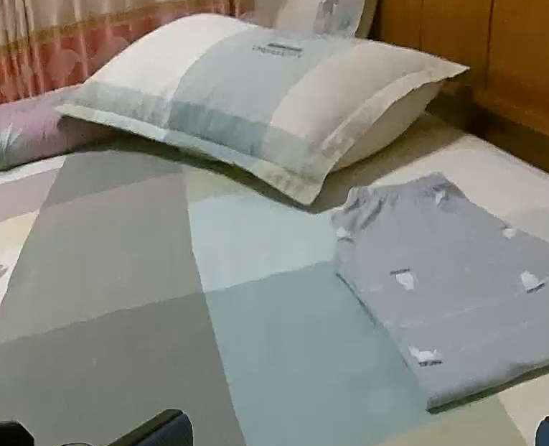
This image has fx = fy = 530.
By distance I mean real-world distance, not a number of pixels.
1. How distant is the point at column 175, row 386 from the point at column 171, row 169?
51.6 cm.
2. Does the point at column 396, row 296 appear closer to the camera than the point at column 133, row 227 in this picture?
Yes.
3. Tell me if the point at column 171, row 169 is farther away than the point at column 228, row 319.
Yes.
